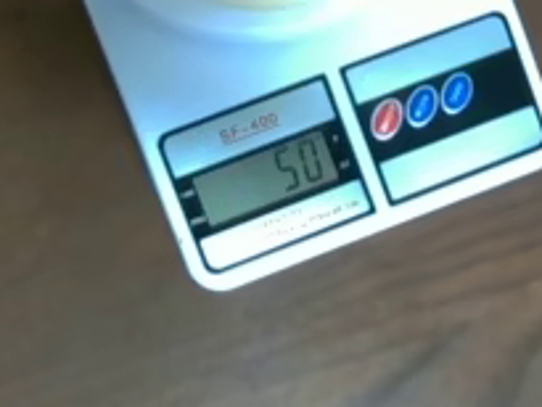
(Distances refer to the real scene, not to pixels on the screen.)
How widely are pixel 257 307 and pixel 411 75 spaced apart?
0.105 m

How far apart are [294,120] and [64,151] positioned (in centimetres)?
9.1

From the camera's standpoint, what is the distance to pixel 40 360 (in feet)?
1.055

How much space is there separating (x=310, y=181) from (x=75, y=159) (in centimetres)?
9.2

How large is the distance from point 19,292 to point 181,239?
0.067 metres

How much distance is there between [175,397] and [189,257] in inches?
2.15

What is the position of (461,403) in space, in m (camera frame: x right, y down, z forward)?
(0.073, 0.077, 0.329)

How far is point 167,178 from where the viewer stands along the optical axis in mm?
317

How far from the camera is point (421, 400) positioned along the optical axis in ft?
1.078

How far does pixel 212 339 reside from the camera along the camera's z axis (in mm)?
327

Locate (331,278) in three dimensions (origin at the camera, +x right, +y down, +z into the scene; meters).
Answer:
(0.023, 0.030, 0.334)

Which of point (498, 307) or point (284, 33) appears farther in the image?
point (498, 307)

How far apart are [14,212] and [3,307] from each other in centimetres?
3.7

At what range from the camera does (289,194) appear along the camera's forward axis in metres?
0.321

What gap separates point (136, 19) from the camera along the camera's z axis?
1.055 ft

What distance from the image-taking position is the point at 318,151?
324mm

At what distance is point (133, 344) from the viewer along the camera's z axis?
12.80 inches

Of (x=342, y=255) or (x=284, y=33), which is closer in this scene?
(x=284, y=33)

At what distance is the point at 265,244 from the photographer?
12.55 inches

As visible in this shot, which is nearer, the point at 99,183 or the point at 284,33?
the point at 284,33

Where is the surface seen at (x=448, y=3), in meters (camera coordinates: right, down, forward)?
(0.066, -0.075, 0.333)
